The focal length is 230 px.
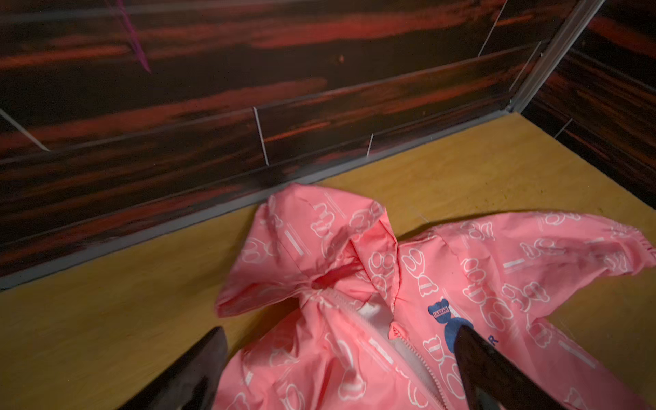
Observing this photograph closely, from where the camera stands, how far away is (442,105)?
501 millimetres

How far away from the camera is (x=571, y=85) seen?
1.781 feet

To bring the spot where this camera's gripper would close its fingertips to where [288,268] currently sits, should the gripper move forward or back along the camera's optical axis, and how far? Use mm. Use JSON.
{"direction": "forward", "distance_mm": 226}

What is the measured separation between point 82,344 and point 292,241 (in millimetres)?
280

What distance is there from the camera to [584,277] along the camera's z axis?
33.4 centimetres

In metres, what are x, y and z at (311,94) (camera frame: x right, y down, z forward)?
(-0.028, -0.146, 0.326)

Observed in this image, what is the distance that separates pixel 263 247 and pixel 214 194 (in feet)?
0.406

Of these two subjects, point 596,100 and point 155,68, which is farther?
point 596,100

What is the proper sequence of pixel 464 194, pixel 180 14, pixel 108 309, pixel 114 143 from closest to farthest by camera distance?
pixel 180 14
pixel 114 143
pixel 108 309
pixel 464 194

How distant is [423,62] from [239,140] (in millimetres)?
321

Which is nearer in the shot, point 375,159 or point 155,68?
point 155,68

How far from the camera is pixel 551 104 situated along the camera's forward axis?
0.584 m

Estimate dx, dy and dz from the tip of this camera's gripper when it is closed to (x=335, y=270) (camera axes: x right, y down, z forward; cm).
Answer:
(0.8, 4.1, 24.5)

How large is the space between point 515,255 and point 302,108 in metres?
0.403

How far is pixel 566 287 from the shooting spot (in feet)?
1.080

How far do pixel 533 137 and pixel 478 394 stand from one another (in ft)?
2.452

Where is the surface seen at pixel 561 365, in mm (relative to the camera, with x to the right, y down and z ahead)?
(303, 199, 300)

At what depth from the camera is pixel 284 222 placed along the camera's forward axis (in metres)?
0.335

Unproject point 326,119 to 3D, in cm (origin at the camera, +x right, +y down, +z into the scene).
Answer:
(-0.7, -13.0, 37.3)

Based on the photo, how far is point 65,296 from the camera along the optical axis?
310mm

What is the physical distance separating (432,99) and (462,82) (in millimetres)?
78

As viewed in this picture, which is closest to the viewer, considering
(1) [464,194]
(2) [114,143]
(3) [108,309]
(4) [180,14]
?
(4) [180,14]

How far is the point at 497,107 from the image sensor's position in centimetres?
63.4

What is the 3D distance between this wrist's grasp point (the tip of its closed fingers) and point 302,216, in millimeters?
254

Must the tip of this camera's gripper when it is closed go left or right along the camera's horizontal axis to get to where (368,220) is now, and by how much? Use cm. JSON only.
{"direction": "right", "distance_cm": 6.0}

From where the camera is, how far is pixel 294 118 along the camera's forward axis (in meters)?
0.341

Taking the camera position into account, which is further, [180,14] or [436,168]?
[436,168]
